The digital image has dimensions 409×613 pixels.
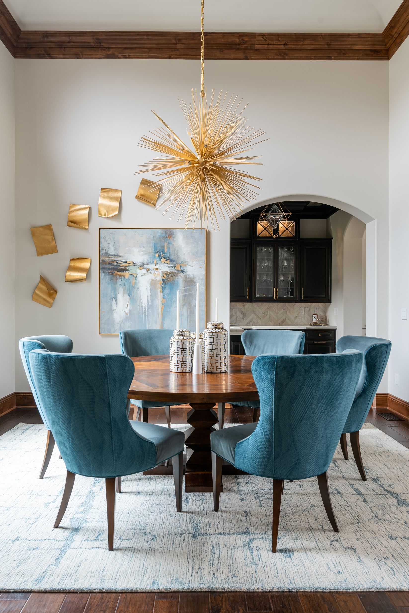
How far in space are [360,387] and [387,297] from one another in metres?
2.14

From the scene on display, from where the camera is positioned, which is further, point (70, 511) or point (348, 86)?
point (348, 86)

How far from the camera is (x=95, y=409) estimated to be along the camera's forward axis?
1.67m

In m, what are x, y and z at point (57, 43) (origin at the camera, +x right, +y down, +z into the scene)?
(-1.46, -2.61, 4.14)

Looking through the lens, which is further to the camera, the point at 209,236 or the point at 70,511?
the point at 209,236

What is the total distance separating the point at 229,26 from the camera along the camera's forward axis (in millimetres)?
4075

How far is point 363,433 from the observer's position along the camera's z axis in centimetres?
341

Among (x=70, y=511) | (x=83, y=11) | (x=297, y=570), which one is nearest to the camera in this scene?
(x=297, y=570)

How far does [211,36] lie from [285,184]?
5.30ft

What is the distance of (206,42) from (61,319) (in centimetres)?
311

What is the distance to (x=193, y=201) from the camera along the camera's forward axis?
2.58m

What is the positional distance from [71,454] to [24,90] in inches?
153

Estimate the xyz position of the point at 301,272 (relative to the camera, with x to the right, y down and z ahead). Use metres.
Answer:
(1.47, -0.51, 6.33)

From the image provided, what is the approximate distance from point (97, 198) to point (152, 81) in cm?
130

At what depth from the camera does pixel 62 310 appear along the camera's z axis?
4.18 metres

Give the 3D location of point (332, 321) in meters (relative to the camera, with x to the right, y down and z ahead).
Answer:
(1.94, 0.23, 6.34)

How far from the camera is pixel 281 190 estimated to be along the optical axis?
4.20m

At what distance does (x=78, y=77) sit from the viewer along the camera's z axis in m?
4.19

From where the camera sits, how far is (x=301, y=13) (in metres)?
4.00

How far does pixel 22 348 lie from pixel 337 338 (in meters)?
4.89

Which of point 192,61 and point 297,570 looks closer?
point 297,570

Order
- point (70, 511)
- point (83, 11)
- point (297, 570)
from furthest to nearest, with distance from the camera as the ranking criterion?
1. point (83, 11)
2. point (70, 511)
3. point (297, 570)

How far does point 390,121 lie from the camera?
421 centimetres
